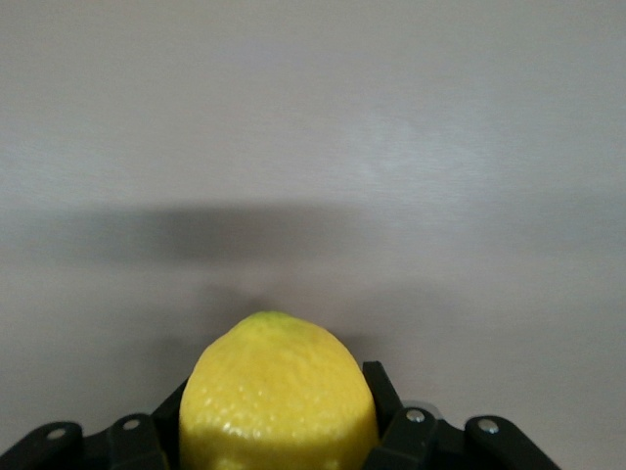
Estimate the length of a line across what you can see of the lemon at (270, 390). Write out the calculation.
Physical size ~ 5.7 cm
Endpoints: (185, 390), (369, 390)
Size in the image = 369 - 185 = 184 px
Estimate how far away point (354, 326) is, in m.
0.192
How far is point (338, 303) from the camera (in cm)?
19.1
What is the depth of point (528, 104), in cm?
17.8
